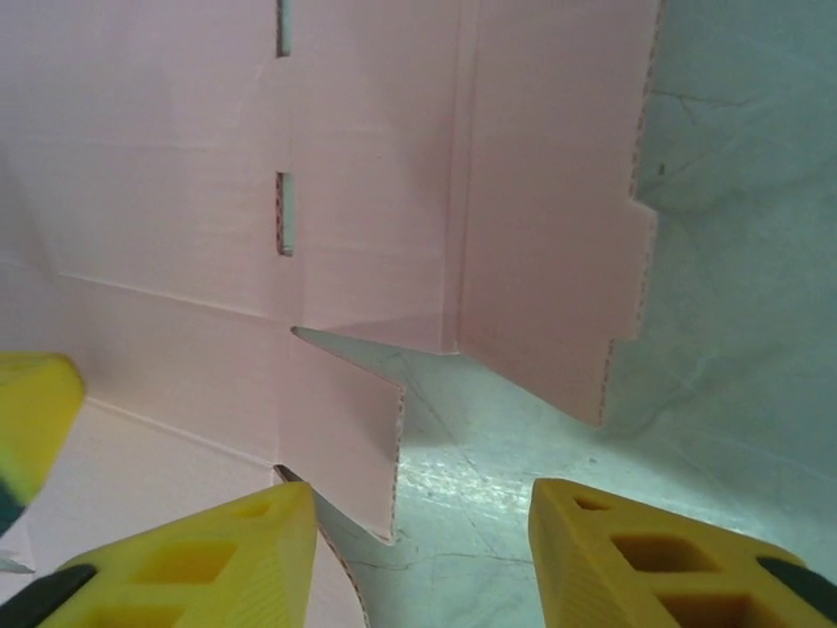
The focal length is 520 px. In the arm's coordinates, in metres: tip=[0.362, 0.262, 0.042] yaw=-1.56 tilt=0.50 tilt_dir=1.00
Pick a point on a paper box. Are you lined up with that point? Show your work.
Paper box: pixel (442, 144)
Going straight down, the gripper lands at: (471, 446)
Offset right in the picture: about -0.005 m
Offset up in the picture: about 0.066 m
Picture right, in the arm's axes = (cos(yaw), sin(yaw)) = (cos(-1.56), sin(-1.56)) = (0.011, -1.000)
Picture up, in the arm's axes = (-sin(yaw), cos(yaw)) = (1.000, 0.011)
Move = offset right * picture right + offset up * picture up = -0.005 * (0.011, -1.000) + 0.066 * (1.000, 0.011) = (0.066, 0.006) m
Target = tip + move = (0.362, 0.262) + (0.066, 0.006) = (0.428, 0.268) m
Length of the move = sqrt(0.066^2 + 0.006^2) = 0.066 m
Lined up (within 0.02 m)? 0.066 >= 0.02, so no
